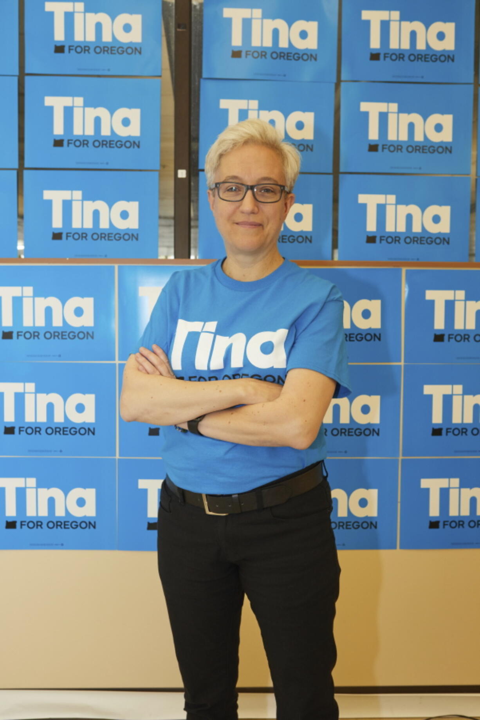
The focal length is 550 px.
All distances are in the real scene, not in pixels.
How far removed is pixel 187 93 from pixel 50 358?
1101mm

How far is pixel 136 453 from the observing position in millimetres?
2092

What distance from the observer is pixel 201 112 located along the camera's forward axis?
2004 mm

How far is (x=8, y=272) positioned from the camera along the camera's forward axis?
203 centimetres

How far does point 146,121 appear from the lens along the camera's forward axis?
201 centimetres

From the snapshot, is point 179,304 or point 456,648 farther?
point 456,648

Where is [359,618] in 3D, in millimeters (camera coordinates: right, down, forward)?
(471, 1016, 2156)

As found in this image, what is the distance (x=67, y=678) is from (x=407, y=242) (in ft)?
6.97

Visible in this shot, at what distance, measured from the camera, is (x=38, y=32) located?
197 cm

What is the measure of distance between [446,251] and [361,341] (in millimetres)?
465

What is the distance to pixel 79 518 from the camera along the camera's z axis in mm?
2102

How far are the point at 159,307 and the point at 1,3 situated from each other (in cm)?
141

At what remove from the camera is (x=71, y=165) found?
201cm

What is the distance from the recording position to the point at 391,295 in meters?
2.08

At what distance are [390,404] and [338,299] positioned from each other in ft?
2.92

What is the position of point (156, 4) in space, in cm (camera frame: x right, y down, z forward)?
(-30, -128, 197)

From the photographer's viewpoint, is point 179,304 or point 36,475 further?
point 36,475

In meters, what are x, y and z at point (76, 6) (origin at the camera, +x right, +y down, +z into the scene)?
(-0.59, -1.27, 1.97)

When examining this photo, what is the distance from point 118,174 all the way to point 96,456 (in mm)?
1061

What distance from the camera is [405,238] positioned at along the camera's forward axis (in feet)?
6.77
